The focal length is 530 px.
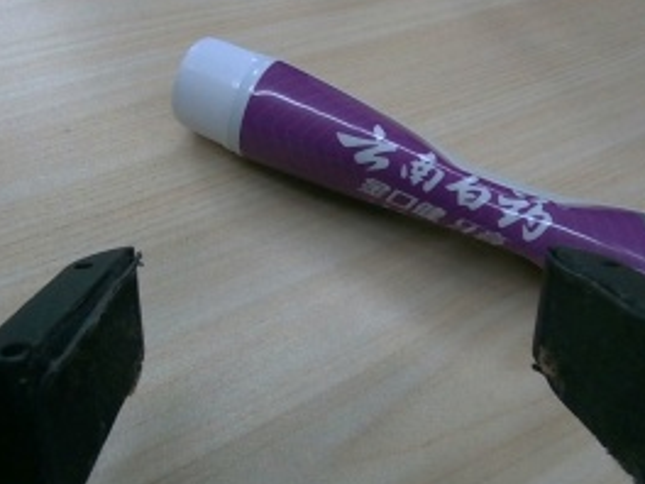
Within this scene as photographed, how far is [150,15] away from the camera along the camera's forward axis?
18.6 centimetres

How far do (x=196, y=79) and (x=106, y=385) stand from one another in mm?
88

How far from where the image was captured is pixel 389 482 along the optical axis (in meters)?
0.114

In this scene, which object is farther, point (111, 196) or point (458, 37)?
point (458, 37)

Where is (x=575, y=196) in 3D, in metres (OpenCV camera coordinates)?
(0.080, -0.014, 0.171)

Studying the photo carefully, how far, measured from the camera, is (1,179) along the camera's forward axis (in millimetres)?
137

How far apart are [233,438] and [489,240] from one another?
77 mm

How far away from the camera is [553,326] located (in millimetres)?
91

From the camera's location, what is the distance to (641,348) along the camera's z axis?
0.072 meters

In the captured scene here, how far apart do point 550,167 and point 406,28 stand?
7.9 centimetres

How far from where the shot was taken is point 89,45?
172 millimetres

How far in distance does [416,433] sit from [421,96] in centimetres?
11.5

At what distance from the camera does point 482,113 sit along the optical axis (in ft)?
0.612

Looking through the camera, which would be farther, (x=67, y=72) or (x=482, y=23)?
(x=482, y=23)

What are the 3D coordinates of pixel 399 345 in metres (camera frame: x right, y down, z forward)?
(0.019, 0.026, 0.132)

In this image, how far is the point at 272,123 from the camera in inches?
5.26

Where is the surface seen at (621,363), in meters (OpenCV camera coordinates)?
(0.042, 0.017, 0.076)

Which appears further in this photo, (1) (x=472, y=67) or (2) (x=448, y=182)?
(1) (x=472, y=67)

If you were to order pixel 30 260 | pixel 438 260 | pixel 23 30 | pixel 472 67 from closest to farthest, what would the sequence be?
pixel 30 260, pixel 438 260, pixel 23 30, pixel 472 67

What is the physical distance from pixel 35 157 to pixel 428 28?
0.152 m

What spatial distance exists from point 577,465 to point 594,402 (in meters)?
0.053

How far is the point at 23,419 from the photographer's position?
59 millimetres

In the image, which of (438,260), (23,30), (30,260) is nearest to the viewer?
(30,260)
